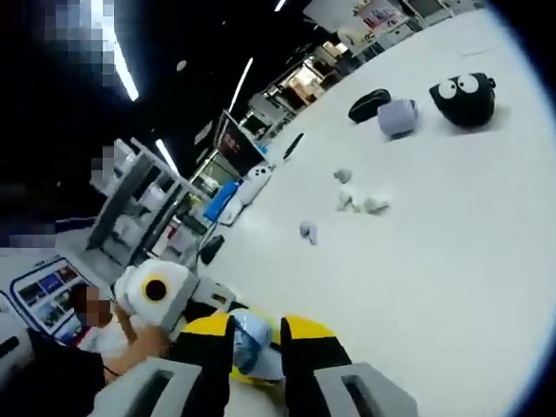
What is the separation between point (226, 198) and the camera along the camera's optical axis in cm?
112.4

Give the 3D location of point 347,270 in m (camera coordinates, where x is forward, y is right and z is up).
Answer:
(0.142, 0.054, -0.046)

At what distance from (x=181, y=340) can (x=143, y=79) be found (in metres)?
3.01

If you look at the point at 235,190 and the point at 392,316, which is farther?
the point at 235,190

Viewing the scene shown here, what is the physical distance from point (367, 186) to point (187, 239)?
219.3cm

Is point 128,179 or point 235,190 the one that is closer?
point 235,190

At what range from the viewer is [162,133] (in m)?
3.41

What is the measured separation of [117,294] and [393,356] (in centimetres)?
26.2

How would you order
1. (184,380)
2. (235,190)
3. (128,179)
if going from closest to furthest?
(184,380) < (235,190) < (128,179)

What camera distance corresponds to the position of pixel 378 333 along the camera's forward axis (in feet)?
0.28

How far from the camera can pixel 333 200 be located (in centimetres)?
22.7

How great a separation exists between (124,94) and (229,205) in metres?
2.42

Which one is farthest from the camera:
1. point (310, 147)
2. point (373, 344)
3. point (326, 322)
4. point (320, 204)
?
point (310, 147)

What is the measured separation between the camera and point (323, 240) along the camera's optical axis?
0.630 ft

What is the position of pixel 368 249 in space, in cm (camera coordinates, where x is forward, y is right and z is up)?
(13.8, 6.9, -3.0)

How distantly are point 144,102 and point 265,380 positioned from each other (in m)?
3.37

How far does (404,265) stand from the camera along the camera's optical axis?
10.4cm

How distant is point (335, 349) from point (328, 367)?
1.3 centimetres

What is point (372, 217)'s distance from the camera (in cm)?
15.6

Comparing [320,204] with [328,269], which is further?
[320,204]

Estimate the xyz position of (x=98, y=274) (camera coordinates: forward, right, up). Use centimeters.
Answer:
(144.5, -195.7, -69.3)

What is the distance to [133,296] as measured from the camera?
5.81 inches

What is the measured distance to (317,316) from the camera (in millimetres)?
132
